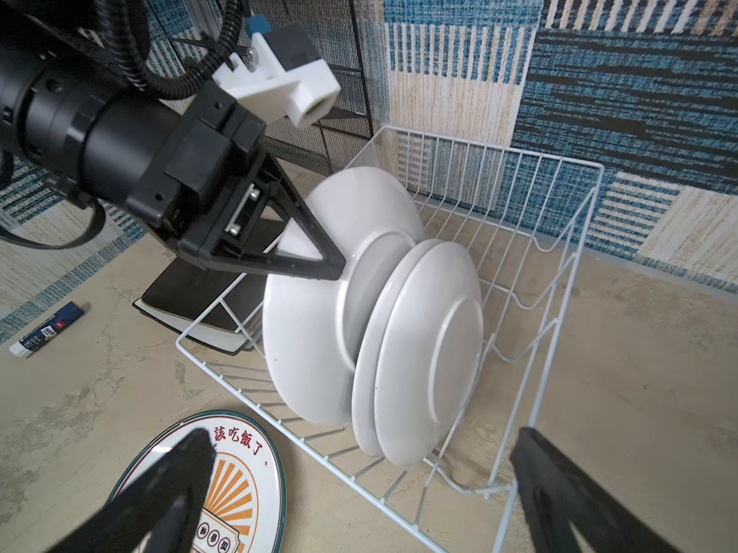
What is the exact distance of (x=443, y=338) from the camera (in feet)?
0.782

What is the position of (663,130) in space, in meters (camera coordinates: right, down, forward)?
(0.341, -0.159, 0.364)

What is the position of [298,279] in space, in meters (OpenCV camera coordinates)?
(-0.044, 0.002, 0.193)

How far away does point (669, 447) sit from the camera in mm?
318

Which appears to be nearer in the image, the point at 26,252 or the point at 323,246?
the point at 323,246

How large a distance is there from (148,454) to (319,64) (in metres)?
0.417

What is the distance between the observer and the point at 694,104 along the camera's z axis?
0.336 metres

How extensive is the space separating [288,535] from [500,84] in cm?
56.6

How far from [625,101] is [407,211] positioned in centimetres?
32.1

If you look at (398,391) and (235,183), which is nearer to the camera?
(235,183)

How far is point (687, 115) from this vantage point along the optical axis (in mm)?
344

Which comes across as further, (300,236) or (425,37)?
(425,37)

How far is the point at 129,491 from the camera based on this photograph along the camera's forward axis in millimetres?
68

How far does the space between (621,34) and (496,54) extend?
0.427 ft

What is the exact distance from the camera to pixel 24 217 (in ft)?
1.729

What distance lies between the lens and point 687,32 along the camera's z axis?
30.7cm

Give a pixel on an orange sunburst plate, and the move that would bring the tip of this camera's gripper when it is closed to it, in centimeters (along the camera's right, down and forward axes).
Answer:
(222, 483), offset (-15.7, 16.2, 24.4)

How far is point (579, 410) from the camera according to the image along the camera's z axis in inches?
13.68
